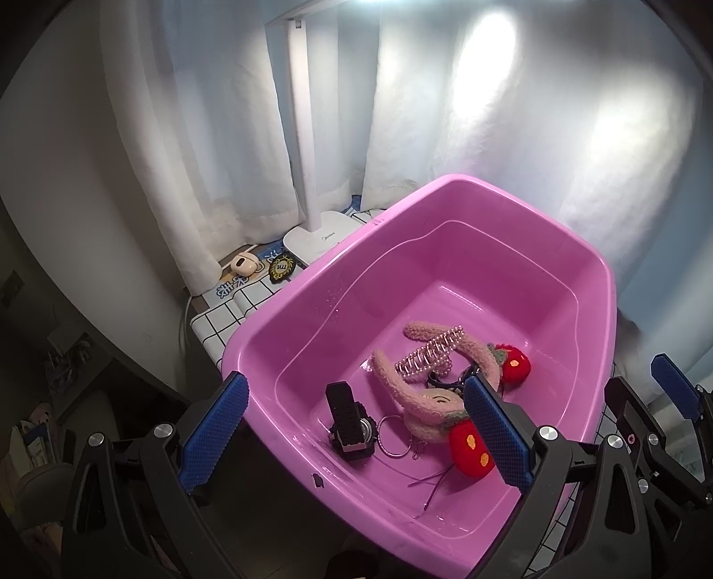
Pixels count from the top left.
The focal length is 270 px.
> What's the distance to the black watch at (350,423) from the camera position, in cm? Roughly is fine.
20 cm.
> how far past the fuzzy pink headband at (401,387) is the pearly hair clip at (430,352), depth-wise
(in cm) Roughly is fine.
4 cm.
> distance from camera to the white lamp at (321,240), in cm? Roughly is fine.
Roughly 46 cm from the viewpoint.
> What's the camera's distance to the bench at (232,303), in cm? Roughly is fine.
The bench at (232,303) sits about 40 cm away.
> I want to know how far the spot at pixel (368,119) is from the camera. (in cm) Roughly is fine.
Around 42 cm.
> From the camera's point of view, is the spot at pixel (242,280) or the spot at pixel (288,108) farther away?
The spot at pixel (242,280) is the more distant one.
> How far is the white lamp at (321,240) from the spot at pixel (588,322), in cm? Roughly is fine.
Estimated: 42 cm.
